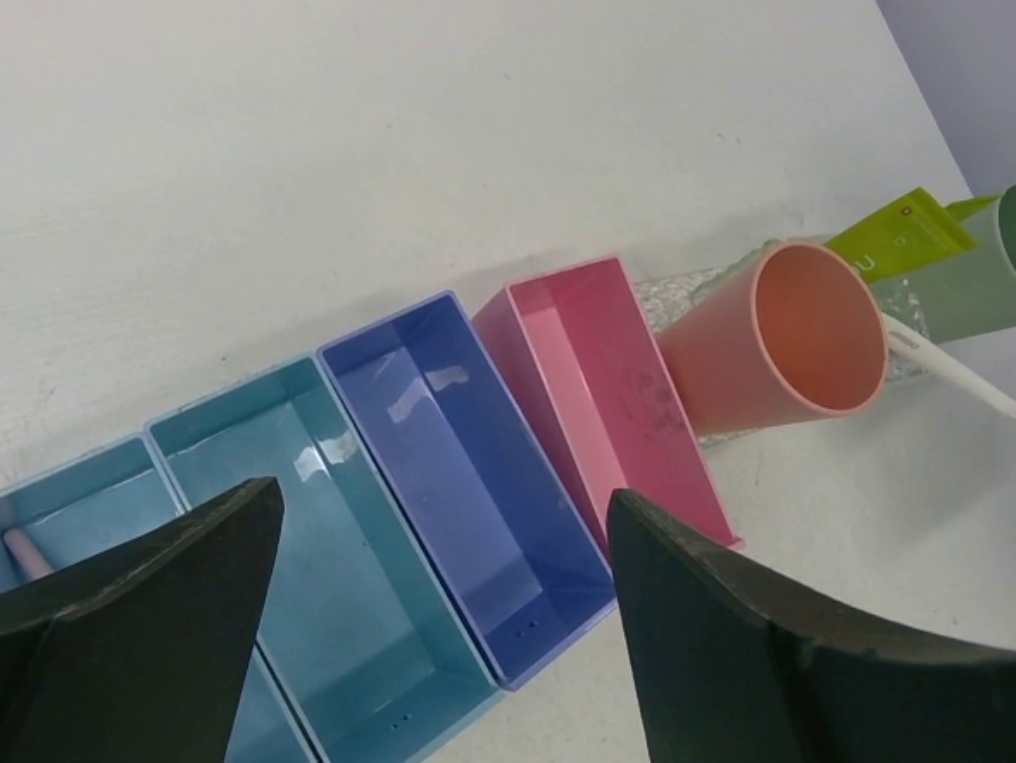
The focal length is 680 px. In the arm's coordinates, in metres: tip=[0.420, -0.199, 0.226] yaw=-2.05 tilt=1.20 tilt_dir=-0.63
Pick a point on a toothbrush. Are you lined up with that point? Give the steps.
Toothbrush: at (913, 346)
Where the gripper would land if lowered straight down: (303, 565)
Offset right in the image ≈ 0.337 m
Offset up in the image ≈ 0.136 m
Image right, in the arm's axes = (cos(yaw), sin(yaw)) = (cos(-2.05), sin(-2.05)) = (-0.461, -0.887)
Image up, in the arm's axes = (-sin(yaw), cos(yaw)) = (0.887, -0.461)
Move = offset right * image right + offset up * image up = 0.337 * (-0.461, -0.887) + 0.136 * (0.887, -0.461) = (-0.035, -0.362) m
Target = tip + move = (0.420, -0.199) + (-0.035, -0.362) = (0.385, -0.561) m
Distance to move = sqrt((-0.035)^2 + (-0.362)^2) = 0.364 m
Lined up (within 0.02 m)? 0.364 >= 0.02, so no
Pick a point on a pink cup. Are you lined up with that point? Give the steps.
Pink cup: at (783, 346)
Where the gripper would land if lowered straight down: (303, 565)
Offset right in the image ≈ 0.243 m
Offset up in the image ≈ 0.124 m
Image right, in the arm's axes = (cos(yaw), sin(yaw)) = (cos(-2.05), sin(-2.05)) = (-0.461, -0.887)
Image up, in the arm's axes = (-sin(yaw), cos(yaw)) = (0.887, -0.461)
Move = offset right * image right + offset up * image up = 0.243 * (-0.461, -0.887) + 0.124 * (0.887, -0.461) = (-0.002, -0.273) m
Target = tip + move = (0.420, -0.199) + (-0.002, -0.273) = (0.418, -0.472) m
Distance to move = sqrt((-0.002)^2 + (-0.273)^2) = 0.273 m
Lined up (within 0.02 m)? 0.273 >= 0.02, so no
